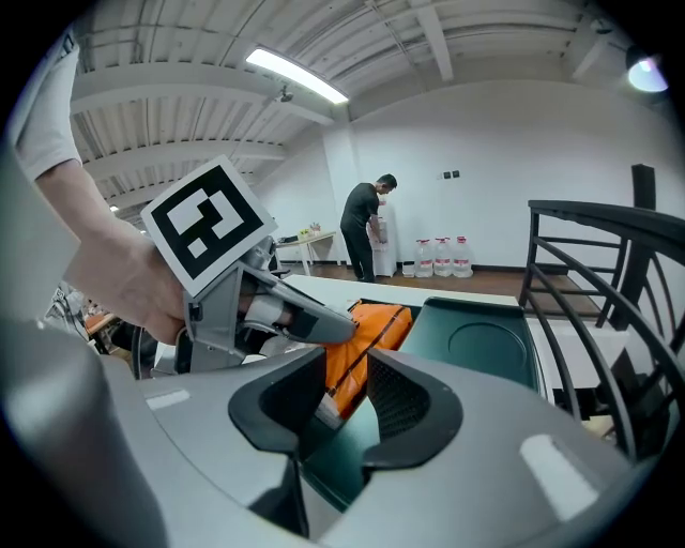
### Which sits closer to the camera, the orange pack located at 375,328 or the spot at pixel 345,214, in this frame?
the orange pack located at 375,328

### camera to the spot at pixel 377,135 distance pls
approx. 2.00 m

### Give the depth of the spot at pixel 435,165 relative to the camera.
approx. 1.77 m

### The spot at pixel 417,187 closer than the spot at pixel 225,216? Write 1 for yes and 0 for no.
0

### What's the spatial distance between the orange pack located at 375,328 and the spot at pixel 225,216?
approx. 0.17 m

### Can you tell if the spot at pixel 492,227 is closer to the camera than the spot at pixel 359,380? Write 1 for yes and 0 for no.
0

